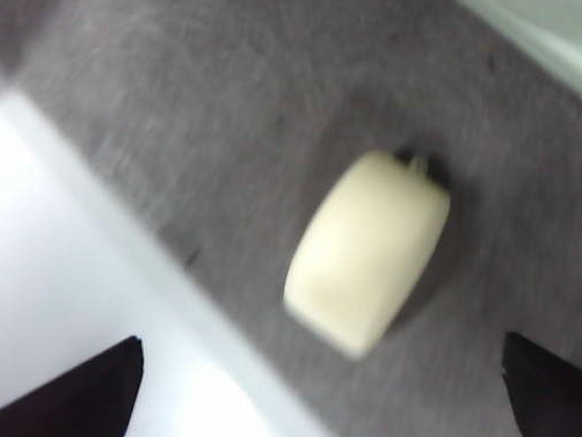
How far into the scene is the spot at (131, 157), counting from the camera? -> 24.8 centimeters
camera distance: the spot at (142, 166) less than the spot at (529, 298)? Return a boolean. -> false
Check: the spot at (550, 279) nearer than 40 centimeters to camera? Return a boolean. -> true
Tell me: the spot at (344, 161) or the spot at (116, 231), which is nearer the camera? -> the spot at (344, 161)
Report the depth value at the spot at (276, 51). -> 21.6 centimeters
How far off is the spot at (550, 279) from the spot at (116, 231)? -> 18.8 centimeters
